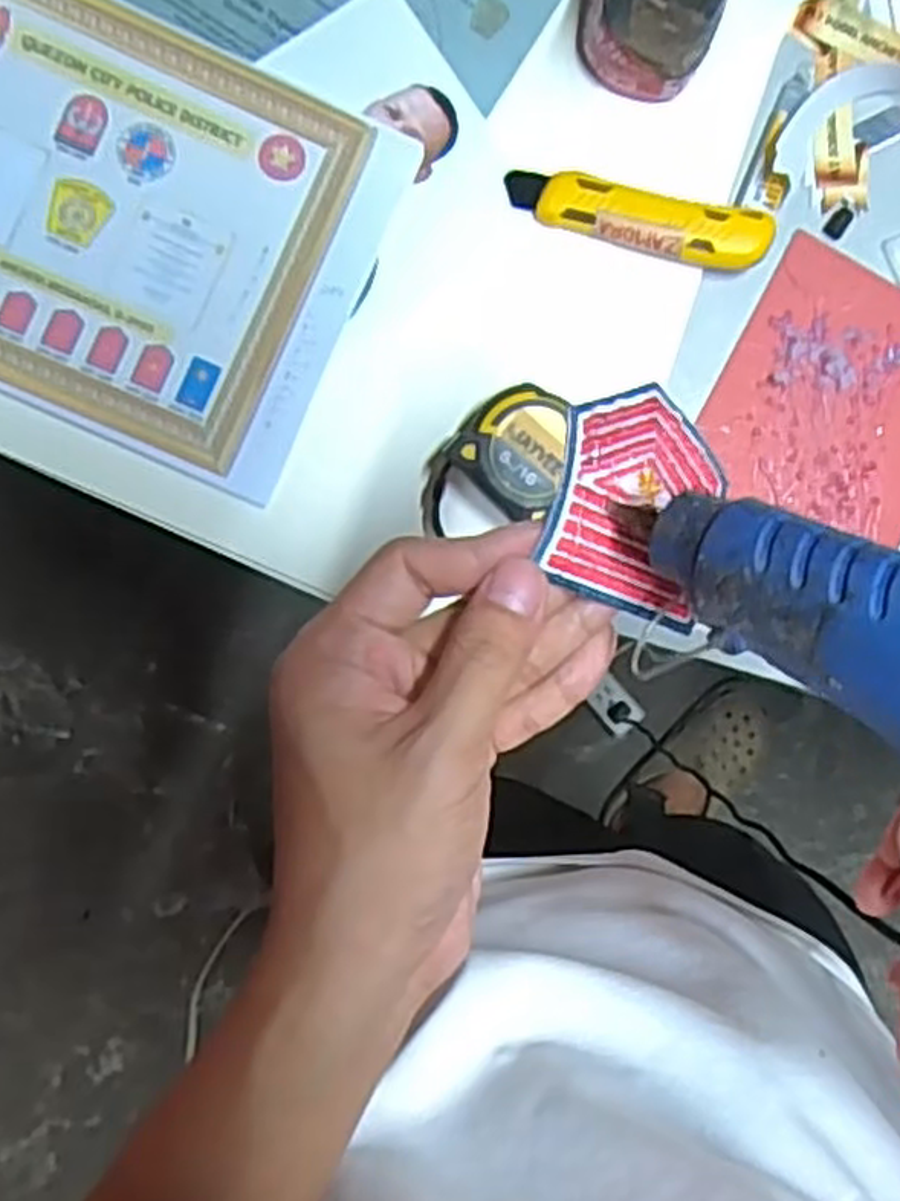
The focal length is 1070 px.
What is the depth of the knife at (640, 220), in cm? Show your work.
Edge pixels: (506, 193), (770, 247)
Actual size across the line of sight: about 14.8 cm
Size in the image = sqrt((770 - 506)^2 + (247 - 193)^2) = 269 px
Depth = focal length * actual size / size in the image = 1070 * 14.8 / 269 = 58.9 cm
